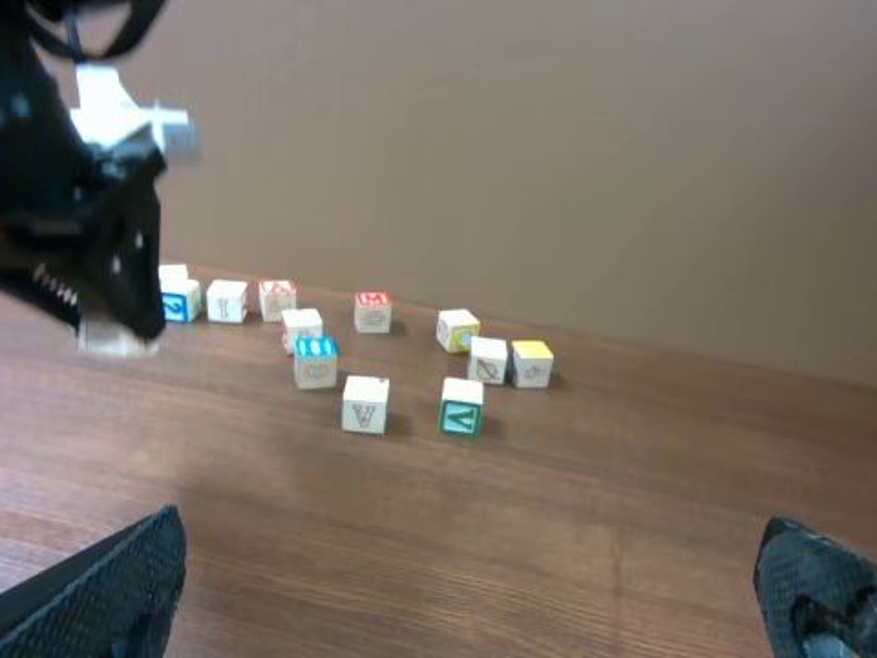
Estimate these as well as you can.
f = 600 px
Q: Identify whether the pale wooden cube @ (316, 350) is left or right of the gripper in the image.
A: left
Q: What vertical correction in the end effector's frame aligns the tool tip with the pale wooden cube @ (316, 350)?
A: 13.9 cm down
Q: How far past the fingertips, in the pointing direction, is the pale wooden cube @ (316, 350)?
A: ~34.6 cm
